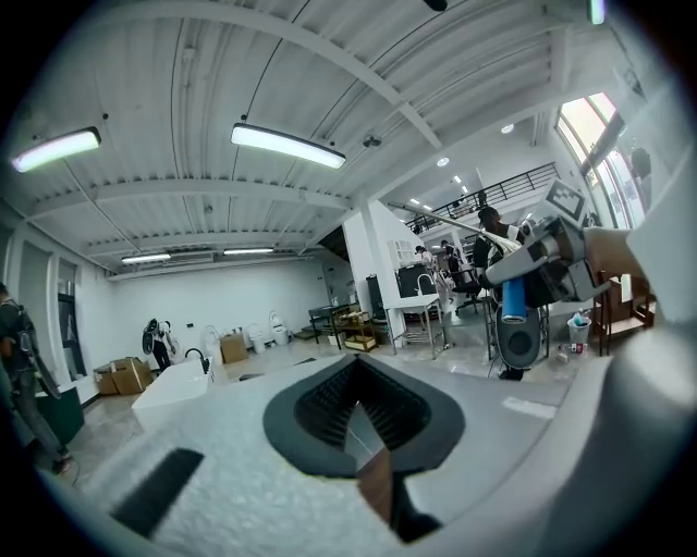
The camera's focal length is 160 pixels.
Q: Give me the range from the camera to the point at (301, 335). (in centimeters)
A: Its depth is about 477.7 centimeters.
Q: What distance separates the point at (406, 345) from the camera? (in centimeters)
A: Roughly 268.2 centimeters from the viewpoint.
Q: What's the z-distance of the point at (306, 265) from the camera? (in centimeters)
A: The camera is 603.2 centimeters from the point at (306, 265).
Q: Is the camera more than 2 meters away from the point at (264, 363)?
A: Yes
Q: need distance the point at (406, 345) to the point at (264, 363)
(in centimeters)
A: Best guess: 299.0 centimeters.
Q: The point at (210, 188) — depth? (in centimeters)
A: Its depth is about 161.5 centimeters.
